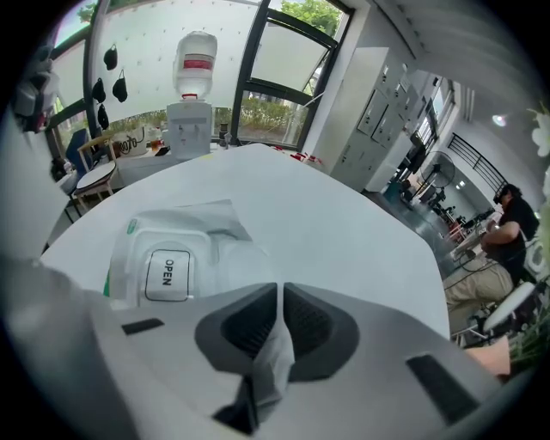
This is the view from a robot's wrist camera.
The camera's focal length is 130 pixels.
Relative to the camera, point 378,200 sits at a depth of 187 cm.
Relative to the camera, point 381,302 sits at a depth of 14 cm.
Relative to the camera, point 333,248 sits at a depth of 19 cm.
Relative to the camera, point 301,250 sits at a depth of 18 cm.
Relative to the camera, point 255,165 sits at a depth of 31 cm.
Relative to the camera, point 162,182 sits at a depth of 19 cm.
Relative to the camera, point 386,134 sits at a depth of 109 cm.
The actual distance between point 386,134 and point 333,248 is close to 179 cm.
